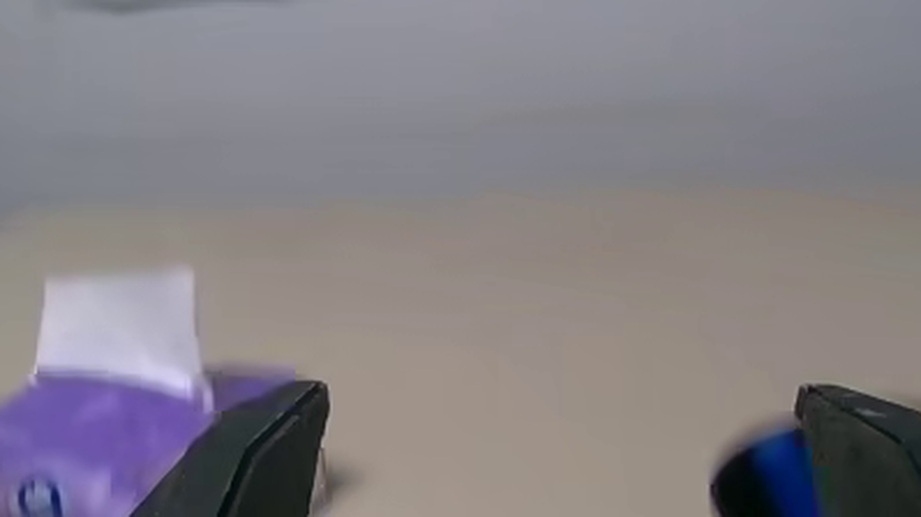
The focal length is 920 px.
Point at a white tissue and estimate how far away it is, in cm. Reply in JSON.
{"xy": [123, 326], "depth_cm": 39.7}
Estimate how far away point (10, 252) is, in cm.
107.0
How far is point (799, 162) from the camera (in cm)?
138.6
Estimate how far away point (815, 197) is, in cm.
103.7
